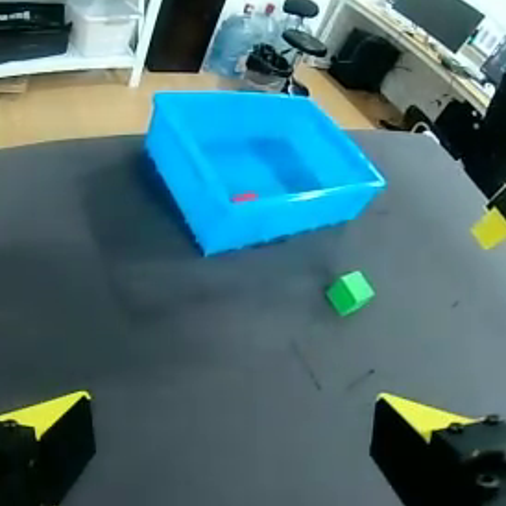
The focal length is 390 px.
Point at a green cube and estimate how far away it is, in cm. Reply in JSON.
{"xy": [349, 294], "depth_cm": 35.6}
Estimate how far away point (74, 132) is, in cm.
143.0
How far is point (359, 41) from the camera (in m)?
2.422
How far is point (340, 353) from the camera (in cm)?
34.2
